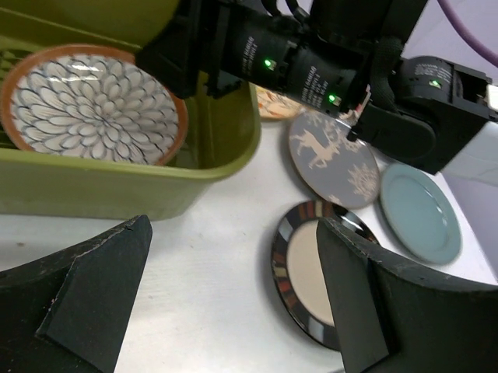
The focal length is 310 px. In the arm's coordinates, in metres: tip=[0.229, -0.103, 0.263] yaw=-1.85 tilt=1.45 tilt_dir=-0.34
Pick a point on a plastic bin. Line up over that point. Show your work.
Plastic bin: pixel (40, 184)
Going straight down, the gripper lands at: (142, 307)
Gap right in the image ≈ -0.115 m
Gap up in the image ≈ 0.072 m
Image right, in the arm's axes = (cos(yaw), sin(yaw)) = (cos(-1.85), sin(-1.85)) = (-0.276, -0.961)
Image up, in the arm's axes = (-sin(yaw), cos(yaw)) = (0.961, -0.276)
Move = gap right × image right + gap up × image up = -0.115 × (-0.276, -0.961) + 0.072 × (0.961, -0.276) = (0.101, 0.091) m
Target = tip + move = (0.229, -0.103) + (0.101, 0.091) = (0.330, -0.012) m
Length of the move = √(0.101² + 0.091²) = 0.136 m
Lined up already (within 0.02 m)? 0.136 ≥ 0.02, so no
